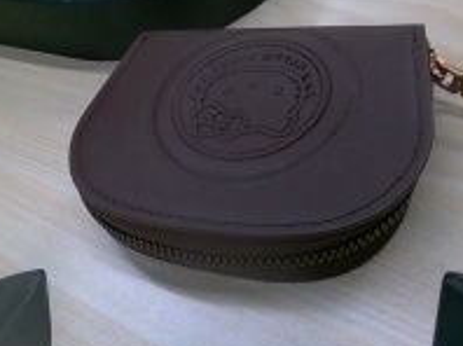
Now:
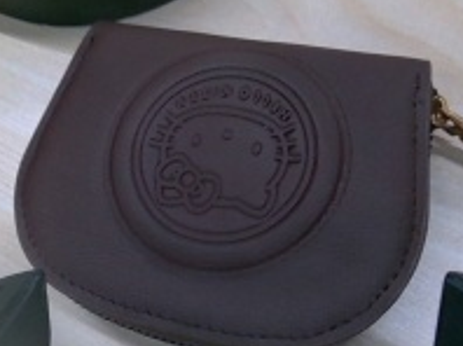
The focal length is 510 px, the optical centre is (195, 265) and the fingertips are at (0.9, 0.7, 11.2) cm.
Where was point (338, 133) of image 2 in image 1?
[347, 72]
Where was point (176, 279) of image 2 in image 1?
[207, 189]
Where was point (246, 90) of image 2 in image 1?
[269, 53]
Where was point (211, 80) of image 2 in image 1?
[240, 50]
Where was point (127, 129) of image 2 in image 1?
[168, 91]
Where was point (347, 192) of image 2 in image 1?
[358, 111]
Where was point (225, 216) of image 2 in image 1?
[251, 139]
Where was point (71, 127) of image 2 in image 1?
[122, 94]
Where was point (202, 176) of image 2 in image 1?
[231, 114]
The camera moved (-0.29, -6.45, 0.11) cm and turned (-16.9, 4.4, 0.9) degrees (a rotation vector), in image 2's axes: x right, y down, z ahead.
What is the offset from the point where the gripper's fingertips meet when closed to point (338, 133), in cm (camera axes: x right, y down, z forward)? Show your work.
Same point in image 1: (347, 72)
Lens distortion: small
Corrected for the turn = (347, 72) rotated by (16.9, -4.4, -0.9) degrees = (323, -124)
Disparity in y = -124 - 133 = -257 px
Pixels from centre = -124 - 265 = -389 px
Depth = (focal length * move down - pixels from centre * move ahead) / disparity = (510 * (-6.45) - (-389) * 0.11) / (-257) = (-3289.5 - (-42.79)) / (-257) = -3246.71 / (-257) = 12.6 cm
Right of the camera = (x - centre x) * depth / focal length = (338 - 195) * 12.6 / 510 = 3.5 cm
Down from the camera = (y - centre y) * depth / focal length = (133 - 265) * 12.6 / 510 = -3.3 cm
Offset = (right, down, depth) - fingertips = (3.5, -3.3, 12.6) - (0.9, 0.7, 11.2) = (2.6, -4.0, 1.4) cm
If I closed now, would that point be between the fingertips? no
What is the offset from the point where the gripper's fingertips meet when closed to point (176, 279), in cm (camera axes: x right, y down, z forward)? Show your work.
Same point in image 1: (207, 189)
Lens distortion: small
Corrected for the turn = (207, 189) rotated by (16.9, -4.4, -0.9) degrees = (164, 23)
Disparity in y = 23 - 279 = -256 px
Pixels from centre = 23 - 265 = -242 px
Depth = (focal length * move down - pixels from centre * move ahead) / disparity = (510 * (-6.45) - (-242) * 0.11) / (-256) = (-3289.5 - (-26.62)) / (-256) = -3262.88 / (-256) = 12.7 cm
Right of the camera = (x - centre x) * depth / focal length = (176 - 195) * 12.7 / 510 = -0.5 cm
Down from the camera = (y - centre y) * depth / focal length = (279 - 265) * 12.7 / 510 = 0.3 cm
Offset = (right, down, depth) - fingertips = (-0.5, 0.3, 12.7) - (0.9, 0.7, 11.2) = (-1.4, -0.4, 1.5) cm
If I closed now, would that point be between the fingertips? maybe
